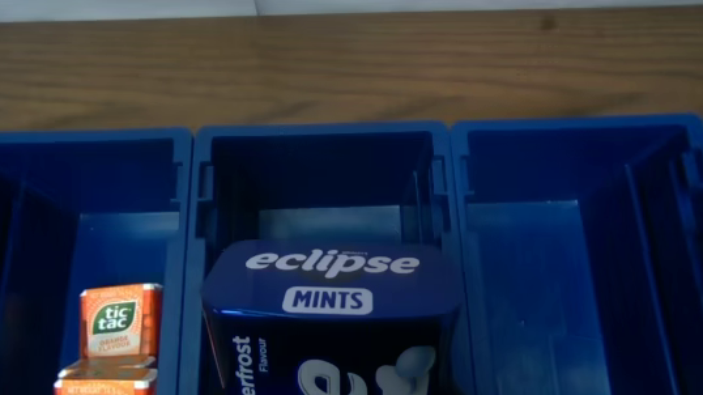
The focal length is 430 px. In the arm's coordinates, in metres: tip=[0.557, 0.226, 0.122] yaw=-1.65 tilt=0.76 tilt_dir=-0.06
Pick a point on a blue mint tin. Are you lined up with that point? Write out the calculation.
Blue mint tin: pixel (331, 353)
Spot straight below the gripper: (349, 371)
Offset right in the picture ≈ -0.001 m
Offset up in the picture ≈ 0.004 m
Picture right, in the arm's axes = (cos(yaw), sin(yaw)) = (cos(-1.65), sin(-1.65)) = (-0.079, -0.997)
Picture up, in the arm's axes = (-sin(yaw), cos(yaw)) = (0.997, -0.079)
Move = offset right × picture right + offset up × picture up = -0.001 × (-0.079, -0.997) + 0.004 × (0.997, -0.079) = (0.004, 0.001) m
Target = tip + move = (0.557, 0.226) + (0.004, 0.001) = (0.561, 0.227) m
Distance to move = √(0.004² + 0.001²) = 0.004 m
Lined up (within 0.02 m)? 0.004 < 0.02, so yes
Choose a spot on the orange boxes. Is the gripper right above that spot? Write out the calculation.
Orange boxes: pixel (116, 348)
Spot straight below the gripper: (349, 371)
Offset right in the picture ≈ -0.112 m
Offset up in the picture ≈ 0.003 m
Picture right, in the arm's axes = (cos(yaw), sin(yaw)) = (cos(-1.65), sin(-1.65)) = (-0.079, -0.997)
Picture up, in the arm's axes = (-sin(yaw), cos(yaw)) = (0.997, -0.079)
Move = offset right × picture right + offset up × picture up = -0.112 × (-0.079, -0.997) + 0.003 × (0.997, -0.079) = (0.012, 0.111) m
Target = tip + move = (0.557, 0.226) + (0.012, 0.111) = (0.569, 0.337) m
Distance to move = √(0.012² + 0.111²) = 0.112 m
Lined up (within 0.02 m)? 0.112 ≥ 0.02, so no
